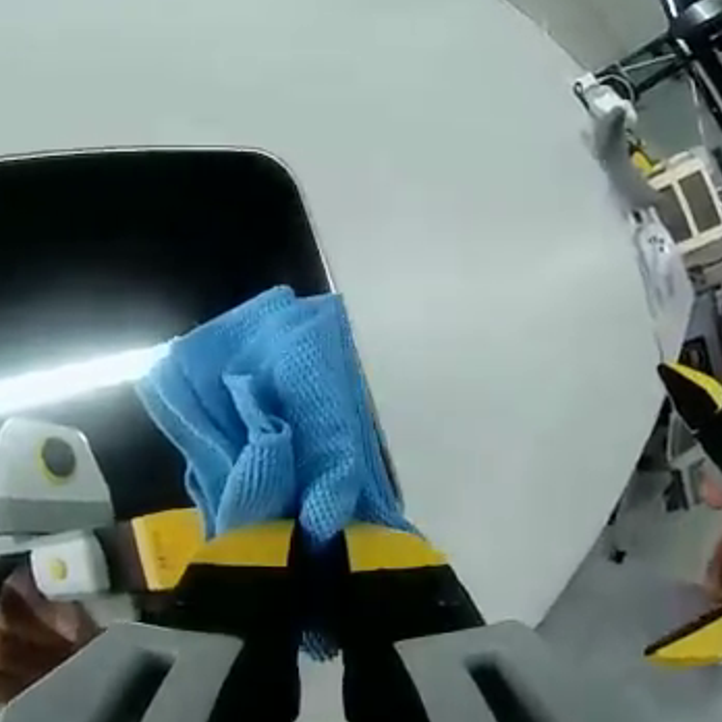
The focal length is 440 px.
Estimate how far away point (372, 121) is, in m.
0.221
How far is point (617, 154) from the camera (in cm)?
54.5
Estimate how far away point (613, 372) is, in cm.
33.4
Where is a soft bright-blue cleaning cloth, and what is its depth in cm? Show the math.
Location: (256, 393)
Edges: (182, 456), (365, 401)
Span in pixels = sqrt((365 - 182)**2 + (456 - 401)**2) = 191 px
Real span ~ 5.4 cm
Distance = focal length * real span / span in pixels = 440 * 5.4 / 191 = 12.4 cm
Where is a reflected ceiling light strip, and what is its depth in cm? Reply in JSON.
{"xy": [30, 391], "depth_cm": 10.2}
